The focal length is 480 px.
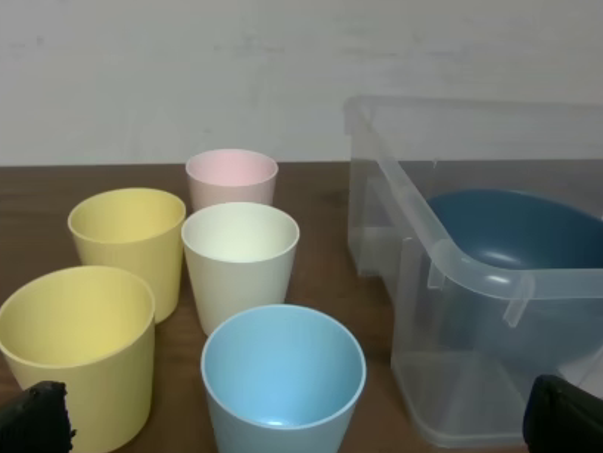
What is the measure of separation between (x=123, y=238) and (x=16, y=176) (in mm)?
282

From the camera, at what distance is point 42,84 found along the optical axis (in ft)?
1.727

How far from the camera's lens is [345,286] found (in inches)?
16.12

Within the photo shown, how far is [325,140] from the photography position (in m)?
0.609

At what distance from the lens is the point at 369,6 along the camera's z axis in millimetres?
534

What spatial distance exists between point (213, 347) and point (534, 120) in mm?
359

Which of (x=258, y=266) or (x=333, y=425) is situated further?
(x=258, y=266)

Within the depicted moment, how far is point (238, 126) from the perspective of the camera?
583mm

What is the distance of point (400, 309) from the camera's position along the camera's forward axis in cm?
30.7

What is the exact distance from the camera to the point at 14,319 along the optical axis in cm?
23.4

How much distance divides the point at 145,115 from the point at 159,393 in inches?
14.35

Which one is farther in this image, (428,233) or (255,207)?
(255,207)

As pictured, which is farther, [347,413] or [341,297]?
[341,297]

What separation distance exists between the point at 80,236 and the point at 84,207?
1.51 inches

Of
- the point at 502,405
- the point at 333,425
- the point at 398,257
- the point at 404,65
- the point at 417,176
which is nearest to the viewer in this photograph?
the point at 333,425

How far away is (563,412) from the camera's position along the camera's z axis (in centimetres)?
8.3

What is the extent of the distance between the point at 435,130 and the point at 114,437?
345 millimetres

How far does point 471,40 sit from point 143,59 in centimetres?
37.7

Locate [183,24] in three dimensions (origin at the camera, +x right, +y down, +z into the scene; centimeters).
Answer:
(-12.8, -21.9, 51.8)

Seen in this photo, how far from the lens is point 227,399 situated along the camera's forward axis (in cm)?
25.7

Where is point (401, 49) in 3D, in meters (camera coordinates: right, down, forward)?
(0.116, -0.206, 0.563)

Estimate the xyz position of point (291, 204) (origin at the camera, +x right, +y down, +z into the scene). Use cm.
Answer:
(-1.2, -2.4, 52.8)

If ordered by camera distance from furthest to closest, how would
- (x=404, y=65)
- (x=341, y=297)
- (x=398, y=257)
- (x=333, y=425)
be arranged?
(x=404, y=65) → (x=341, y=297) → (x=398, y=257) → (x=333, y=425)
